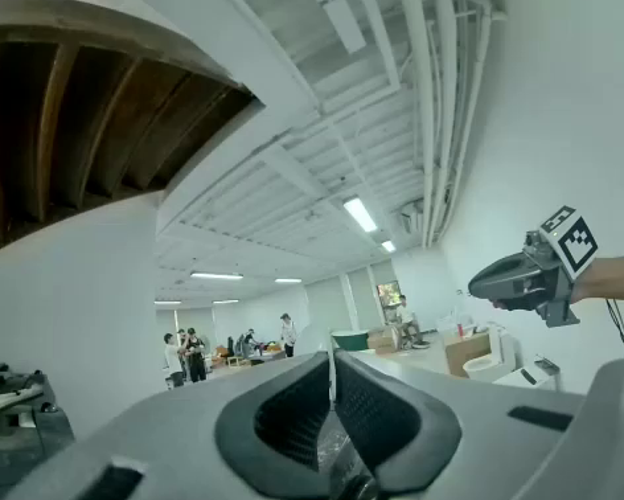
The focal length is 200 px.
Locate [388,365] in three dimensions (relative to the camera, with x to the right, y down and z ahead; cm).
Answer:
(3.4, 5.3, 7.9)

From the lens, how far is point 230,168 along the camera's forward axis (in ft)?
4.734

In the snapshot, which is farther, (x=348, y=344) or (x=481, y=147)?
(x=348, y=344)

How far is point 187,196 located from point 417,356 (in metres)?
4.698

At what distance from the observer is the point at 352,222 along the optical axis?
119.53 inches

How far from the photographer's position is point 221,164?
4.516ft

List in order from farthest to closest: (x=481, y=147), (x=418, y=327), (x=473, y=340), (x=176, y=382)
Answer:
(x=418, y=327)
(x=176, y=382)
(x=473, y=340)
(x=481, y=147)

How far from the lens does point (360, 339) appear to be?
5.042 m

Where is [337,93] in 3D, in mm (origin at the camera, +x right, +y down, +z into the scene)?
(145, -958, 1032)

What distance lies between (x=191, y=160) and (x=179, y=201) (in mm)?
439

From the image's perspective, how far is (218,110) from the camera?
1.112 m

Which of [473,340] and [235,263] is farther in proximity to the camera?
[235,263]

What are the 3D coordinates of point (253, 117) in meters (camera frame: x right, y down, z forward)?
(-0.365, -0.806, 1.070)

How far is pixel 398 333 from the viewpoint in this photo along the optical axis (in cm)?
454.5

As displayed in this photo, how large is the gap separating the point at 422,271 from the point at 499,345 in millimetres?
3234

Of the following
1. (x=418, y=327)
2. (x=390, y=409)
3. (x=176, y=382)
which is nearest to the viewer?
(x=390, y=409)

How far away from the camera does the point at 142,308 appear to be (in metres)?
1.242

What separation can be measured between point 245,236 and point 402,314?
4.204m

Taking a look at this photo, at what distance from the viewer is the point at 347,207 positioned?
216.4 cm

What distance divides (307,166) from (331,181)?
1.380ft

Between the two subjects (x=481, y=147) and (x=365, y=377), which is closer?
(x=365, y=377)

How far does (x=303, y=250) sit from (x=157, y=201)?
118.07 inches

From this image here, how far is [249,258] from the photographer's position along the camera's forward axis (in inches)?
157.53
